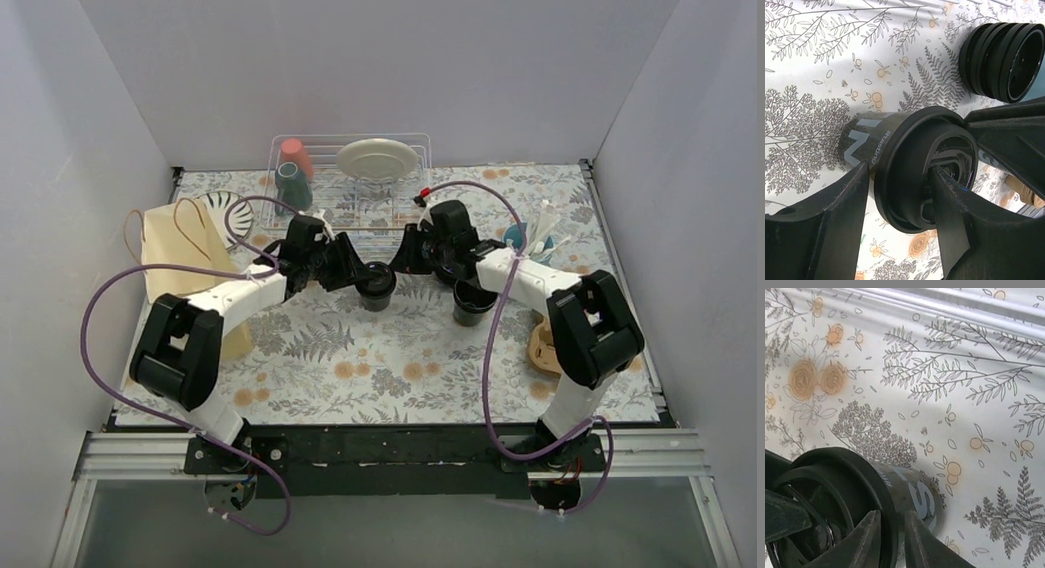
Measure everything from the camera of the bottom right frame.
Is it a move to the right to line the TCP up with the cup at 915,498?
yep
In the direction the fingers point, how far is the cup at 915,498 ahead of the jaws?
1.3in
